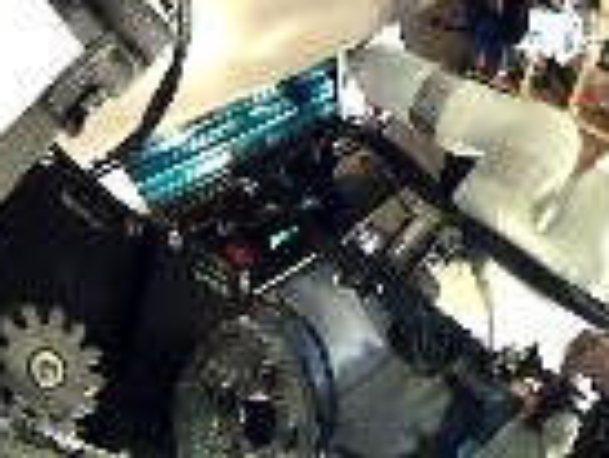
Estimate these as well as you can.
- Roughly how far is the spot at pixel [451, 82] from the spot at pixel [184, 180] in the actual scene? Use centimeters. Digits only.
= 36.7
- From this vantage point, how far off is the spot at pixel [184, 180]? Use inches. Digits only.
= 17.5
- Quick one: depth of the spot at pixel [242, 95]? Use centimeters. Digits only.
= 29.0
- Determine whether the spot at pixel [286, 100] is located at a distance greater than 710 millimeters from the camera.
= No
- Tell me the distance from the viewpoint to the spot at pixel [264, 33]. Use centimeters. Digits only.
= 25.3
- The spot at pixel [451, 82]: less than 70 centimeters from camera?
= Yes
